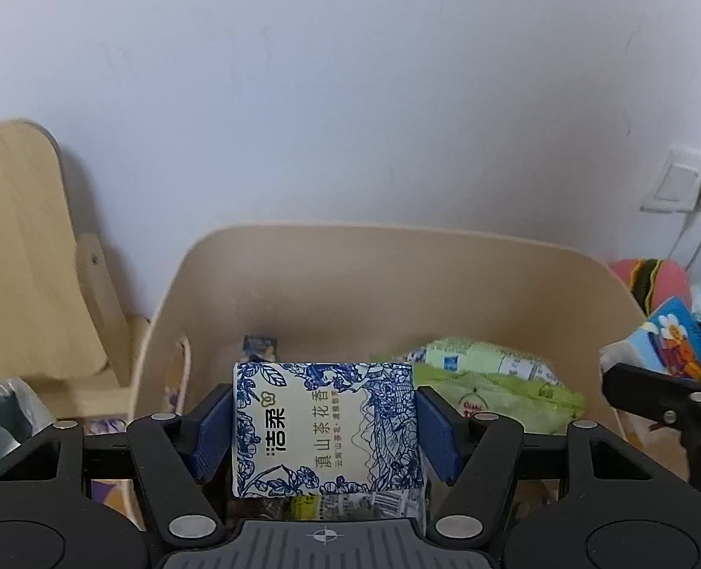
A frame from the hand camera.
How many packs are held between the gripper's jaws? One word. One
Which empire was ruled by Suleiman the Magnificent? The Ottoman Empire
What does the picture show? A black gripper holds a blue-and-white pack with Chinese writing over a beige bin containing packaged items, in front of a pale wall.
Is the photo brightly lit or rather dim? Rather dim, with soft light
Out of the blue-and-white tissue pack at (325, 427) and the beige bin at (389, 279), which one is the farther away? the beige bin
